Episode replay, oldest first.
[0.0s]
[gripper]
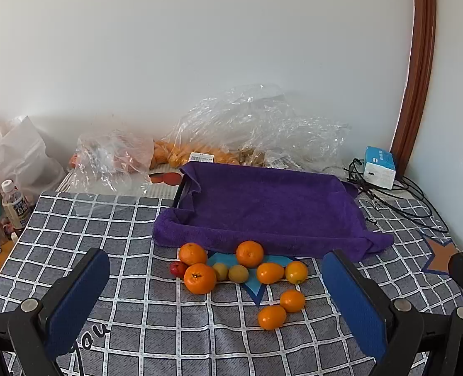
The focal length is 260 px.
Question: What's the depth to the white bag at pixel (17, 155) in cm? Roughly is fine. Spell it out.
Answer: forty-six centimetres

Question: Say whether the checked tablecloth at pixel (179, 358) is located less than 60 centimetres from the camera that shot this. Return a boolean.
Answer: true

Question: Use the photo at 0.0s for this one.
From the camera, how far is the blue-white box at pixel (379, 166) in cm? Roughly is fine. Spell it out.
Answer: fifty-eight centimetres

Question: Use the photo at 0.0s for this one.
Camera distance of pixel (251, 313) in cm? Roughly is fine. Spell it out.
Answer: thirty centimetres

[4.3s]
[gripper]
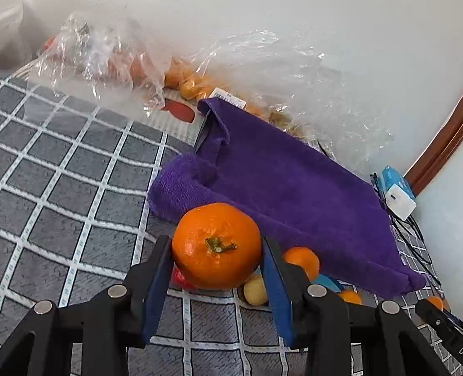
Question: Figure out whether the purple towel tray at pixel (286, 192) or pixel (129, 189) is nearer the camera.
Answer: pixel (129, 189)

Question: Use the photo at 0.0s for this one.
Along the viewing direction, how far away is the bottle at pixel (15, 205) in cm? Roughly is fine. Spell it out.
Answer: forty-one centimetres

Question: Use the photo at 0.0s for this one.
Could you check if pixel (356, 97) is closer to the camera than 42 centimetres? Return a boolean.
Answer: false

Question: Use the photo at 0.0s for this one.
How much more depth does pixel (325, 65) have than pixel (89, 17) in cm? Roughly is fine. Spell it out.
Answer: thirteen centimetres

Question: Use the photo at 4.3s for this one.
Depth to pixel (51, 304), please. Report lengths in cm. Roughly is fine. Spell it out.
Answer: six centimetres

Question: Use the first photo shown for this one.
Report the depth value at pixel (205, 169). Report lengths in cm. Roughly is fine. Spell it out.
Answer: fifty-four centimetres

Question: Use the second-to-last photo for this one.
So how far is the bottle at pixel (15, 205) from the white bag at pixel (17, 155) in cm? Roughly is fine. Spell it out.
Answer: thirteen centimetres

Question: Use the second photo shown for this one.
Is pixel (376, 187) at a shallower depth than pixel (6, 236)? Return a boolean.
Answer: false

